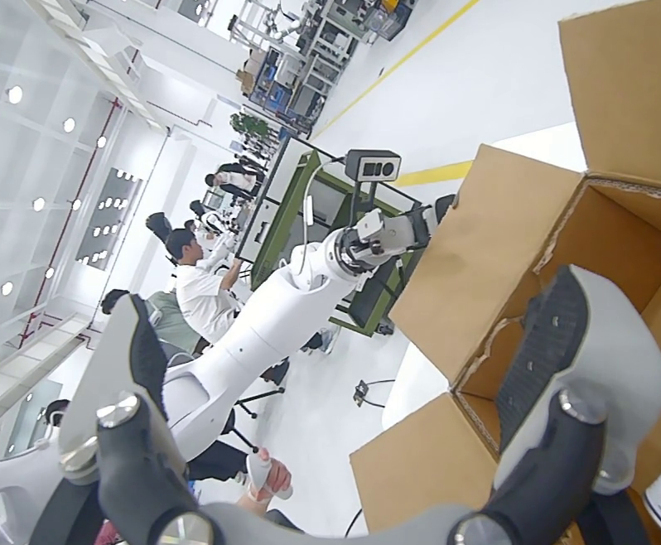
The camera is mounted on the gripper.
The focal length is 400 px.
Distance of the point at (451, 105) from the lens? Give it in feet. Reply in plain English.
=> The camera is 8.3 ft from the point at (451, 105).
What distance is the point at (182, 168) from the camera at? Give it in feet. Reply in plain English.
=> It's 20.9 ft away.
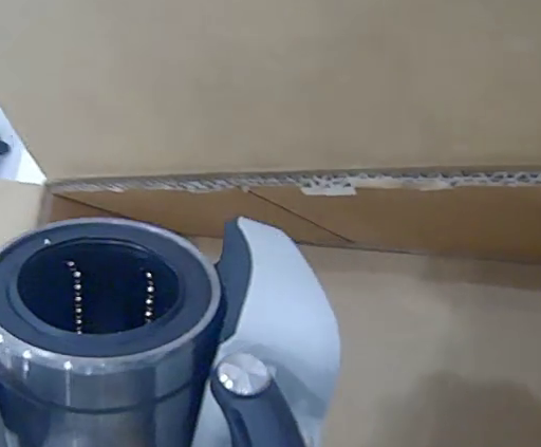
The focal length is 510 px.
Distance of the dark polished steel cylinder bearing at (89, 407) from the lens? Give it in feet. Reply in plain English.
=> The camera is 0.3 ft from the dark polished steel cylinder bearing at (89, 407).
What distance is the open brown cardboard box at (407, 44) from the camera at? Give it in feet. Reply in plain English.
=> It's 0.6 ft away.
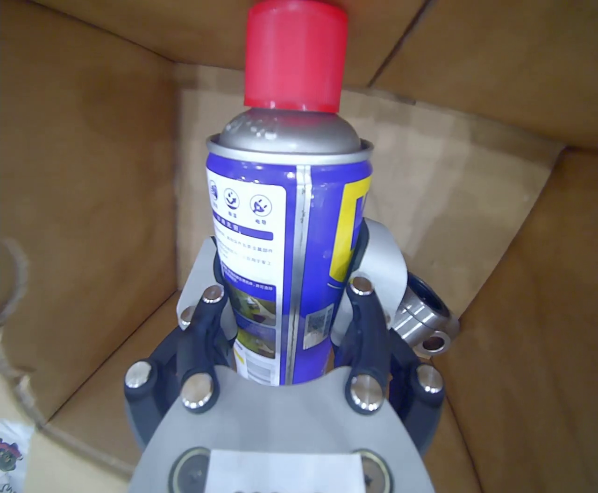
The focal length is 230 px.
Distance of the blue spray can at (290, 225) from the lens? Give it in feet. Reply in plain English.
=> The camera is 0.2 ft from the blue spray can at (290, 225).
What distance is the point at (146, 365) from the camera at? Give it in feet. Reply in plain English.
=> It's 0.2 ft away.
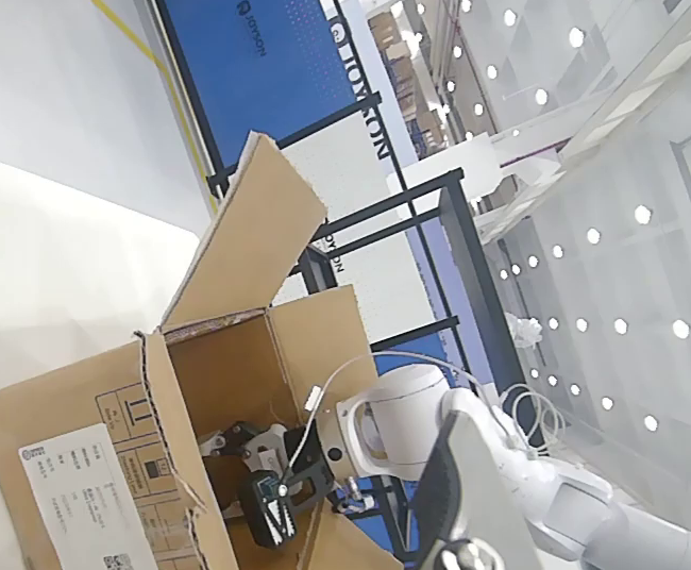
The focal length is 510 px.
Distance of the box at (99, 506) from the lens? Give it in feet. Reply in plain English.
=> The camera is 0.8 ft from the box at (99, 506).
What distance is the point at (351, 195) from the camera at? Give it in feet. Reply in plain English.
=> It's 10.9 ft away.
